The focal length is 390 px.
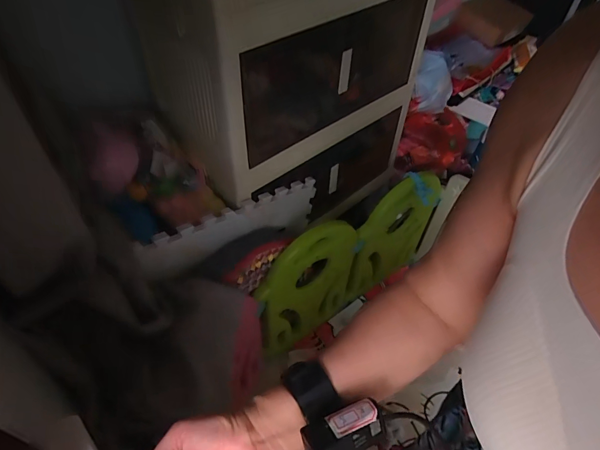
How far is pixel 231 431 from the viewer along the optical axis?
332 mm

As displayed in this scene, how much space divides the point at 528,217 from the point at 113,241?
67.4 centimetres

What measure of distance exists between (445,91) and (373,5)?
26.97 inches

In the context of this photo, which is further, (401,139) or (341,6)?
(401,139)

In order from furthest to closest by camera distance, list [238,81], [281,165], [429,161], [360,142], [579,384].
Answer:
[429,161], [360,142], [281,165], [238,81], [579,384]

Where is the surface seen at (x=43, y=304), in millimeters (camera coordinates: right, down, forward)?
(-420, 131, 638)

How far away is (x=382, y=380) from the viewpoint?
36.4 centimetres

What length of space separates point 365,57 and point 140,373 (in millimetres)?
938

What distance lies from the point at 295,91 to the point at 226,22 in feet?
0.815

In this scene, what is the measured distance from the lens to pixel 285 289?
3.765ft

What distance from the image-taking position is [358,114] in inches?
45.96

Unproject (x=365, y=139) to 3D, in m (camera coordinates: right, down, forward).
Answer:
(0.215, -0.282, 1.282)

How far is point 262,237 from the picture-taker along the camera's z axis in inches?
42.44

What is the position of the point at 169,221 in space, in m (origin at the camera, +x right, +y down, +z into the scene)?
(-0.314, -0.009, 0.939)

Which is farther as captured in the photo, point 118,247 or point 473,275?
point 118,247

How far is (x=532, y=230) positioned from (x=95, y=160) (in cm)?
79.1

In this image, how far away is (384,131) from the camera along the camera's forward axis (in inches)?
53.07

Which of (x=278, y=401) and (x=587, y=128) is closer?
(x=587, y=128)

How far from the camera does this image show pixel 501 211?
269mm

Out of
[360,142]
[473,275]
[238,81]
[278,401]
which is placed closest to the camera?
[473,275]

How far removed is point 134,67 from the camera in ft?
3.339

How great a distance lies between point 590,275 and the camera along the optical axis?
18.3 centimetres

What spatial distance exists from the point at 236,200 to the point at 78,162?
347 millimetres
